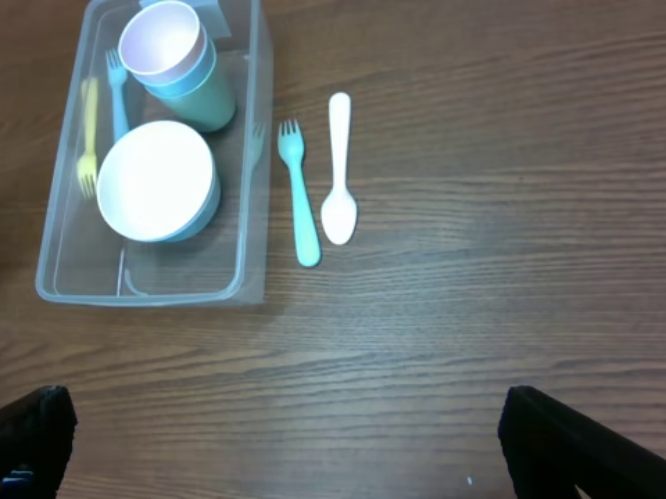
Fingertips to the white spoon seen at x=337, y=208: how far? 34.2 centimeters
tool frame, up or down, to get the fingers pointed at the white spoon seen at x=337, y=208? down
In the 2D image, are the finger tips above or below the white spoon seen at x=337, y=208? below
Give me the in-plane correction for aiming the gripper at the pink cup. 10.5 centimeters to the left, 7.3 centimeters up
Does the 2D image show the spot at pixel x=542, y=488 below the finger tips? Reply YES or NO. YES
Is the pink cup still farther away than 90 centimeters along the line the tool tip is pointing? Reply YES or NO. NO
